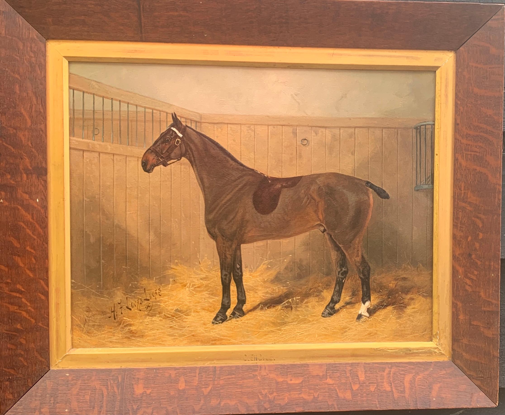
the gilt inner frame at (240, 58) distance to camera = 68.2 cm
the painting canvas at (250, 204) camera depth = 70.9 cm
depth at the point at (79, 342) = 68.5 cm
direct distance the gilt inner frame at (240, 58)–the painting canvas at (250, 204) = 18.7 cm
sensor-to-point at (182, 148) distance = 69.2 cm
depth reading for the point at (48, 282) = 67.1 cm
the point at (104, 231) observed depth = 68.3 cm
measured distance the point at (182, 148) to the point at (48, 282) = 23.7 cm
